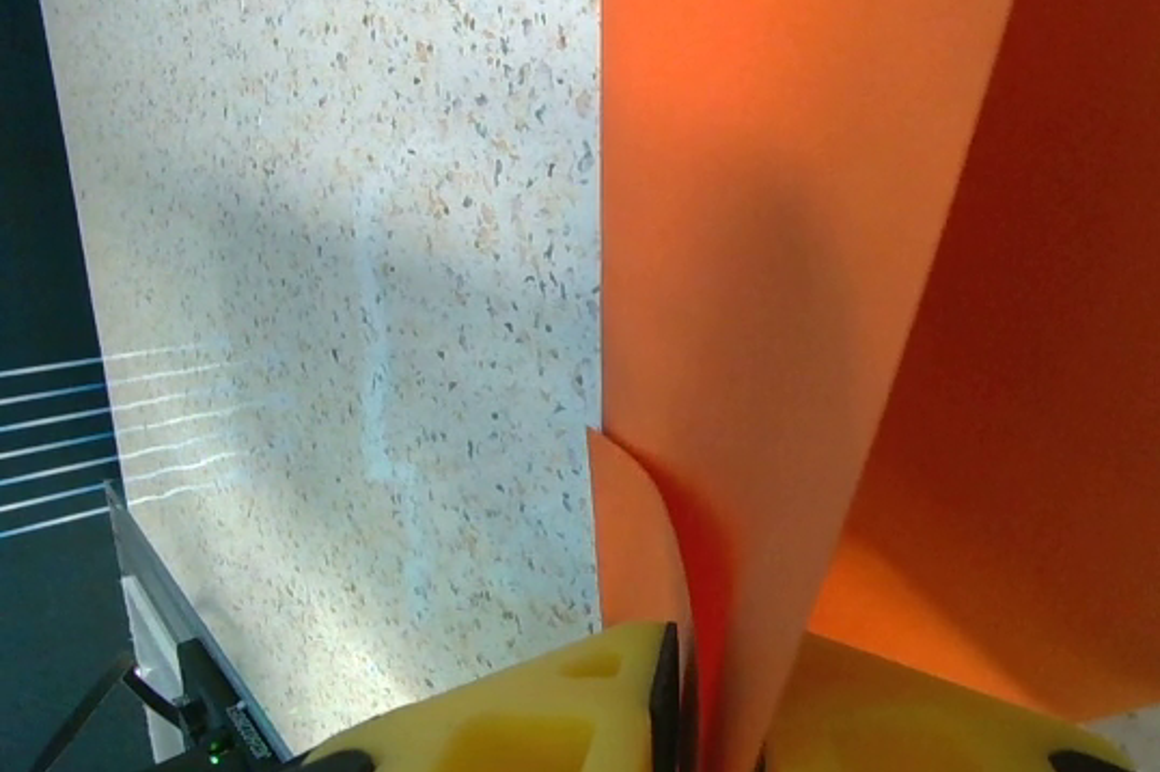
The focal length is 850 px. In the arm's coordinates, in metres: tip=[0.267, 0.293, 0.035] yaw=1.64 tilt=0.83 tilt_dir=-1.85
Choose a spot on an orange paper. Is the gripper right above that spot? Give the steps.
Orange paper: pixel (979, 395)
Where the gripper would land: (846, 585)
Gap right in the picture ≈ 0.016 m
Gap up in the picture ≈ 0.029 m
Picture right, in the arm's axes = (cos(yaw), sin(yaw)) = (cos(1.64), sin(1.64)) = (-0.069, 0.998)
Picture up, in the arm's axes = (-sin(yaw), cos(yaw)) = (-0.998, -0.069)
Move = gap right · picture right + gap up · picture up = 0.016 · (-0.069, 0.998) + 0.029 · (-0.998, -0.069) = (-0.030, 0.014) m
New position = tip + move = (0.267, 0.293) + (-0.030, 0.014) = (0.237, 0.307) m
Distance to move = √((-0.030)² + 0.014²) = 0.033 m
Lined up (within 0.02 m)? 0.033 ≥ 0.02, so no
